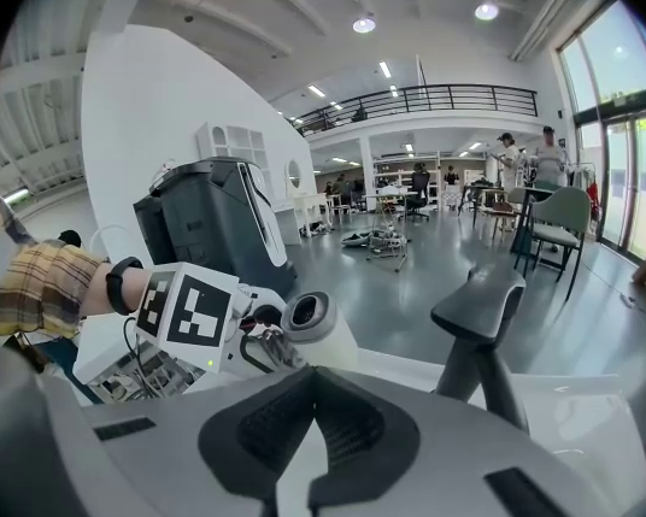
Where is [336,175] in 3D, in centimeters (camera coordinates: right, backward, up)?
(43.5, -546.7, 260.1)

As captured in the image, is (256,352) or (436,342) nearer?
(256,352)

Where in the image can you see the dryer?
[309, 319]

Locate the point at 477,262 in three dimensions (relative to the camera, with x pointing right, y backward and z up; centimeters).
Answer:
(157.4, -153.3, -0.1)

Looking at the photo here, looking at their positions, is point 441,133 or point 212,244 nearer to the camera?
point 212,244

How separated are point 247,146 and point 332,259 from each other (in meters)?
1.92

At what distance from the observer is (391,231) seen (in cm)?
218.9

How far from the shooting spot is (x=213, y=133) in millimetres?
1710

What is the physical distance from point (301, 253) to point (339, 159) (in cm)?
423.8

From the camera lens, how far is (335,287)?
1454 mm

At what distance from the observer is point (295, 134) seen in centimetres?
334.0

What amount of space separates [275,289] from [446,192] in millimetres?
5714

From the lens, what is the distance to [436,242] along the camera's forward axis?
2178 mm

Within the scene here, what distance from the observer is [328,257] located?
7.033ft

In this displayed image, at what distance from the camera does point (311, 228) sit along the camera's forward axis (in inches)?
141.21

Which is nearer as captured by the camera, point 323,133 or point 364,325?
point 364,325

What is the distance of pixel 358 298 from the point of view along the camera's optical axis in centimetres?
127.7

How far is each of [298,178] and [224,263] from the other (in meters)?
3.12
